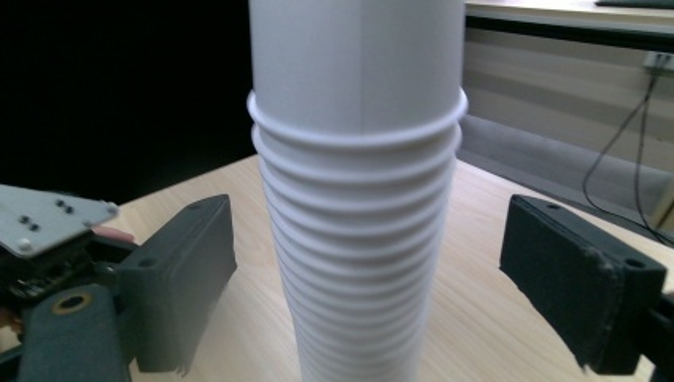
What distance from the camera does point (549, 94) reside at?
141.1 cm

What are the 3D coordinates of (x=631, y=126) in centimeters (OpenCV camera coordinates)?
(108.5, -23.5, 125.9)

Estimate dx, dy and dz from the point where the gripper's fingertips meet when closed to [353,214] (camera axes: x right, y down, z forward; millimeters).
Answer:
(-2, 2, 15)

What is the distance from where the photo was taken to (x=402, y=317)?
17.4cm

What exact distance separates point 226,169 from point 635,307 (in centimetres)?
55.3

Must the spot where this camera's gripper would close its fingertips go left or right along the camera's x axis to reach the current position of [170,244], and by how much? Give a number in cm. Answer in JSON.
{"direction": "left", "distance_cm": 4.3}

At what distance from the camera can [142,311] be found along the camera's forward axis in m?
0.066

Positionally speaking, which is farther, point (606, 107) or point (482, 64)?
point (482, 64)

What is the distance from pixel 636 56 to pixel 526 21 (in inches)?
18.42

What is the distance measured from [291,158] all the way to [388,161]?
35 millimetres

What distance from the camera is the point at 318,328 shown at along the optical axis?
17.9 cm

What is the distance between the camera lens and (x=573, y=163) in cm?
145.2

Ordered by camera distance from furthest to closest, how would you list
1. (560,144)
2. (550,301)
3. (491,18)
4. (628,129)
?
(560,144) > (628,129) > (491,18) > (550,301)

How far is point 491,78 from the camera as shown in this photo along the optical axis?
155.6 cm

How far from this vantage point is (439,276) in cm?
36.1

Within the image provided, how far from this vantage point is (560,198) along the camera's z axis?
155.1cm

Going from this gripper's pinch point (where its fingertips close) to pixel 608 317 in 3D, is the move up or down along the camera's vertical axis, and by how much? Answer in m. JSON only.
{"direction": "down", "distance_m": 0.018}

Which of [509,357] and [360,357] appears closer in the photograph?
[360,357]

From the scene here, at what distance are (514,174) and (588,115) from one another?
1.321 ft

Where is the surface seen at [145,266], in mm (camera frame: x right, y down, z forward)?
(-37, 15, 66)

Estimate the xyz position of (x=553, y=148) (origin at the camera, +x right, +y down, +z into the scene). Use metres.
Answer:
(0.940, -0.180, 1.483)

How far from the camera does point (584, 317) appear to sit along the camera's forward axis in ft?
0.236

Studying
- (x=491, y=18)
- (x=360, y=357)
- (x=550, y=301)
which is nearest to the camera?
(x=550, y=301)

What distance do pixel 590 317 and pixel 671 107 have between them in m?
1.572

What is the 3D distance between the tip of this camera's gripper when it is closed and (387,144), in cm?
2.3

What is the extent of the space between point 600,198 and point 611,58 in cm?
56.5

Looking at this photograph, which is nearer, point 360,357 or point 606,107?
point 360,357
